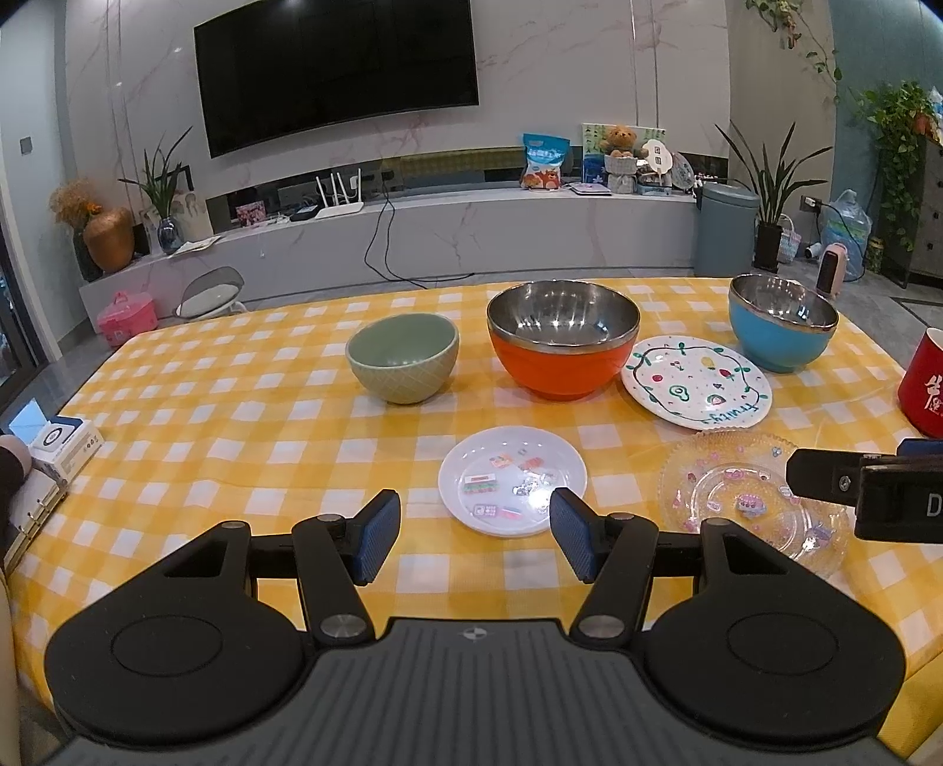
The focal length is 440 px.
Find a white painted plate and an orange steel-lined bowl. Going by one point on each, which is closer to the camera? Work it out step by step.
White painted plate: at (696, 388), depth ~ 35.5 cm
Orange steel-lined bowl: at (562, 348), depth ~ 30.7 cm
Comparison: 30.7 < 35.5
Answer: orange steel-lined bowl
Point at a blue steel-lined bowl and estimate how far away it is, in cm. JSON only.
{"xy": [781, 329], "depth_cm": 32.8}
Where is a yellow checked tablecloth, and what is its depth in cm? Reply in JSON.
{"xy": [235, 412], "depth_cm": 38.9}
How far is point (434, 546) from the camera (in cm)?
25.9
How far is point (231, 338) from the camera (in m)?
0.530
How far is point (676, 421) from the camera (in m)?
0.316
